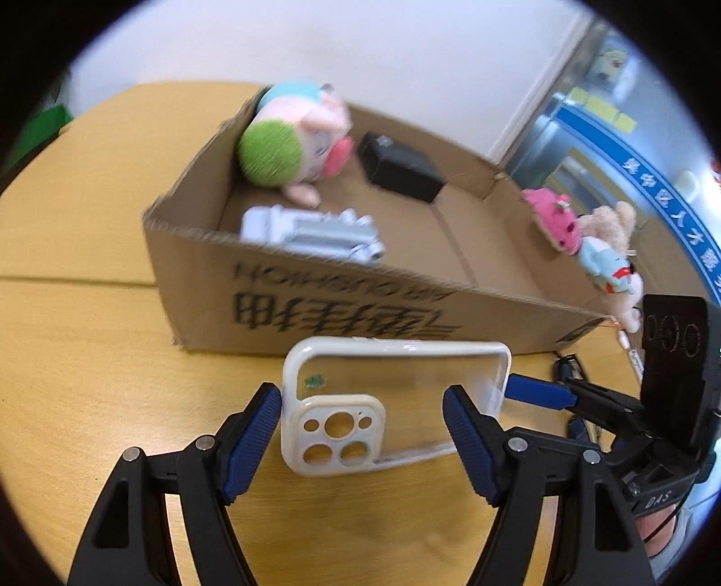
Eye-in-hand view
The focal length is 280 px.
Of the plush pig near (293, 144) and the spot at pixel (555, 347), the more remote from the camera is the spot at pixel (555, 347).
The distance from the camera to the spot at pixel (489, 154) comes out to 91 centimetres.
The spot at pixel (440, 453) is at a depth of 16 centimetres.
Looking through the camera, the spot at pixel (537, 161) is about 83 centimetres away.
